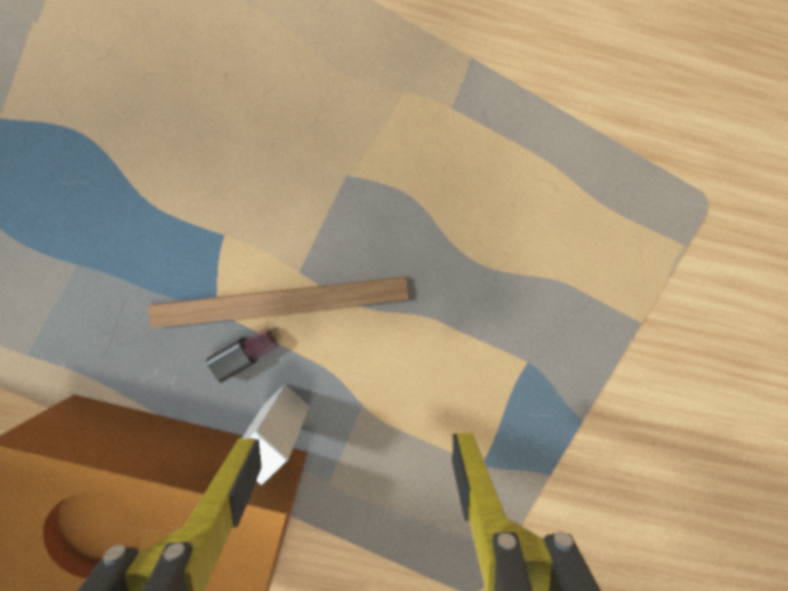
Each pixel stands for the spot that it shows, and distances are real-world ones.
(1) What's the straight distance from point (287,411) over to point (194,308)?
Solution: Roughly 7.6 cm
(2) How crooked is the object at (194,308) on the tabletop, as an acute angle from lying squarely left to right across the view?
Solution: Roughly 6°
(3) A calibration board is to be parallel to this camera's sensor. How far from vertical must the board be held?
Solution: Roughly 79°
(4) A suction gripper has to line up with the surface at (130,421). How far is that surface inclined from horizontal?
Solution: Roughly 90°
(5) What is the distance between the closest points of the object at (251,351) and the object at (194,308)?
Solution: Roughly 0.7 cm
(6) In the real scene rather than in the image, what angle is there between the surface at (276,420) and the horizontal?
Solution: Roughly 90°
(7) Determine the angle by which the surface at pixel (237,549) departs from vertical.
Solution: Roughly 90°
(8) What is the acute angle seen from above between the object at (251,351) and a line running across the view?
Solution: Roughly 30°
